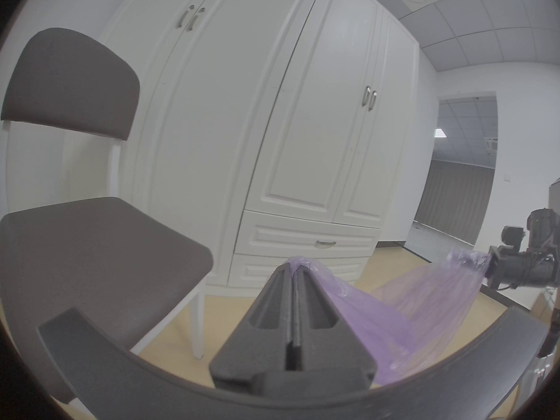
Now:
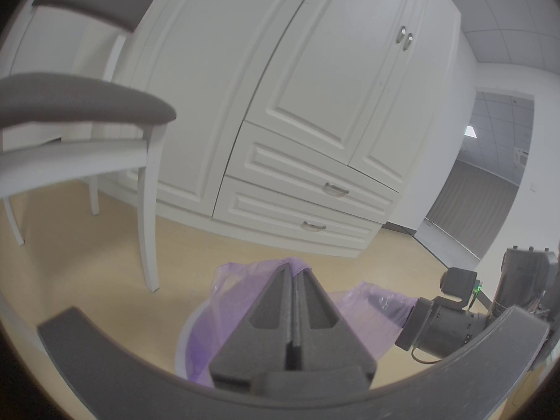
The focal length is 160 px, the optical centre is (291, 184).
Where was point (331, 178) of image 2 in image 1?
[319, 236]
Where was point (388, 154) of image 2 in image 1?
[364, 203]
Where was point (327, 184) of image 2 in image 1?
[317, 242]
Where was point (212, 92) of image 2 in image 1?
[212, 191]
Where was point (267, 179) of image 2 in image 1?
[270, 249]
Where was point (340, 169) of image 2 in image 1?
[326, 227]
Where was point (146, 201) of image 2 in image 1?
[199, 307]
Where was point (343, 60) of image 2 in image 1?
[317, 140]
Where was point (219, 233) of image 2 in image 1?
[234, 295]
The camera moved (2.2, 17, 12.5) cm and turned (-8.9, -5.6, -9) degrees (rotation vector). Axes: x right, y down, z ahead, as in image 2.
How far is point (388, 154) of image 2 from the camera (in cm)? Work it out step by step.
In image 1: (364, 203)
Lens distortion: too large to triangulate
Estimated depth ≈ 60.8 cm
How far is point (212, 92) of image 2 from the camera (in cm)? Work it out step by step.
In image 1: (212, 191)
Lens distortion: too large to triangulate
Estimated depth ≈ 39.2 cm
